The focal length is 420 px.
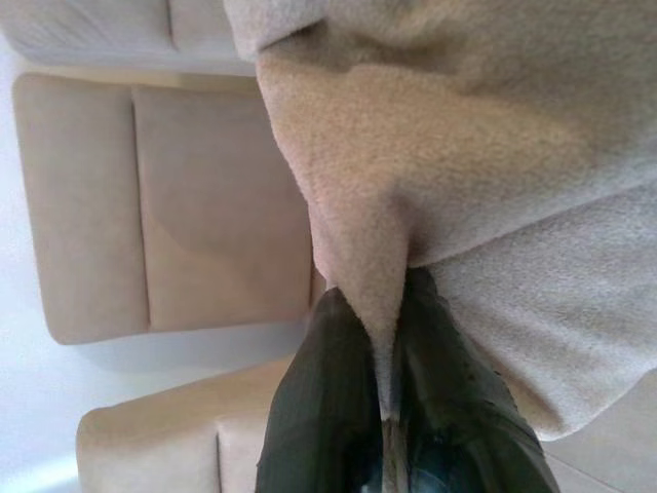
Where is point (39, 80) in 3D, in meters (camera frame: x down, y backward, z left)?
(-0.325, -0.811, 0.570)

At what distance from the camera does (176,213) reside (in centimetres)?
89.4

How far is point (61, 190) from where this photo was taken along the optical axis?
0.82 metres

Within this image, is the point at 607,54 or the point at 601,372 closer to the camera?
the point at 607,54

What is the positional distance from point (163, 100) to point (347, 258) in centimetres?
90.8

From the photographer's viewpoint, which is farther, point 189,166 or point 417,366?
point 189,166

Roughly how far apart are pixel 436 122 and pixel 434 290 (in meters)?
0.03

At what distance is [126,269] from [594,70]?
94.8 cm

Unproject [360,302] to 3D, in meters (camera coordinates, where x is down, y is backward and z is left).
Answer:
(0.009, -0.067, -0.005)

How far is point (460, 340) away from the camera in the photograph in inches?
2.50

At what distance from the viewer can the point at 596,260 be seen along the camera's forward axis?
0.293 feet

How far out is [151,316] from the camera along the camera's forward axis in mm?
921

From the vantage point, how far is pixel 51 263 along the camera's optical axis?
848 mm

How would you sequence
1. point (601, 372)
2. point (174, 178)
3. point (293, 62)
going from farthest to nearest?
1. point (174, 178)
2. point (601, 372)
3. point (293, 62)

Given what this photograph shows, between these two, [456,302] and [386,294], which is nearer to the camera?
[386,294]

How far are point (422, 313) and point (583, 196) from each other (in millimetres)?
31

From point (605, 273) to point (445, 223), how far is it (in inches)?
1.97

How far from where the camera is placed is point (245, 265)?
0.97m

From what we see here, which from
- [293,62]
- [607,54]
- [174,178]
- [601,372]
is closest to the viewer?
[607,54]

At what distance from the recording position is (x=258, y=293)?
1001 millimetres

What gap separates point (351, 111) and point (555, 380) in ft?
0.30

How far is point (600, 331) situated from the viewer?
0.338 ft

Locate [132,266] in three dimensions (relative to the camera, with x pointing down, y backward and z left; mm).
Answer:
(41, -884, 421)
